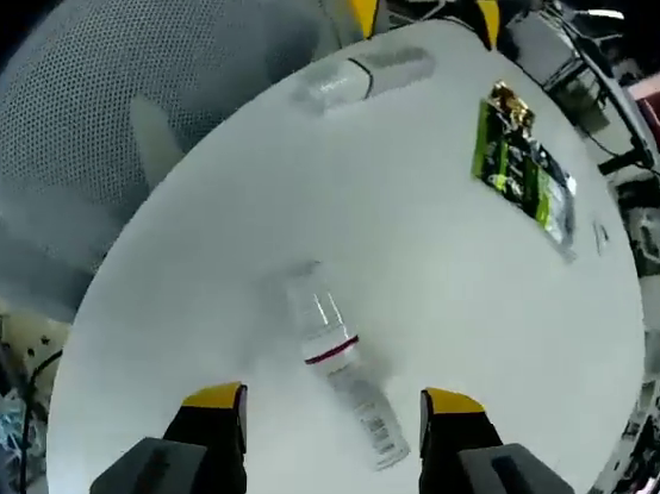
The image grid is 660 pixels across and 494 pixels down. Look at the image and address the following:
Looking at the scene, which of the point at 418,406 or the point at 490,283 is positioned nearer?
the point at 418,406

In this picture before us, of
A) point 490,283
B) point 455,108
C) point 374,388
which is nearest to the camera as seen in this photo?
point 374,388

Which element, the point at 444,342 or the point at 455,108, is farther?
the point at 455,108

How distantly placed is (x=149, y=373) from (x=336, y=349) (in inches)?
4.82

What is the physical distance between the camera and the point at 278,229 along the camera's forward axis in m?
0.140

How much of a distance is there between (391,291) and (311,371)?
6.5cm

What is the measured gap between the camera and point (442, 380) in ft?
0.442

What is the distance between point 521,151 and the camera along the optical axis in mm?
181

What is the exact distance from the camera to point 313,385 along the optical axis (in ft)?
0.414

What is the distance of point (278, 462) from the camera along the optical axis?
0.113 metres

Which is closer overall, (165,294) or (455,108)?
(165,294)

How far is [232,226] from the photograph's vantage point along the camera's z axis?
137mm

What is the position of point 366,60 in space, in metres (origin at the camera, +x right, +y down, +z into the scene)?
(0.025, -0.134, 0.141)

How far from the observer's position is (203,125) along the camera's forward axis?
154 millimetres

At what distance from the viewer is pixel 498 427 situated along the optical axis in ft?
0.434

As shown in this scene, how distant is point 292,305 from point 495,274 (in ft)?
0.463

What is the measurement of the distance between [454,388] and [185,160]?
0.236 metres

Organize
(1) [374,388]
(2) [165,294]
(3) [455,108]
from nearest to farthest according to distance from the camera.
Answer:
(1) [374,388], (2) [165,294], (3) [455,108]

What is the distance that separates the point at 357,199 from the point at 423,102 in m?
0.112

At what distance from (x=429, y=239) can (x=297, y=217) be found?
82 millimetres

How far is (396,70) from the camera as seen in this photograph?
0.484 feet

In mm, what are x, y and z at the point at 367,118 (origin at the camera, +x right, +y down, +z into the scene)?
(26, -92, 162)

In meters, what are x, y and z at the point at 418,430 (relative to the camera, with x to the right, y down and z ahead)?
(0.060, 0.120, 0.127)
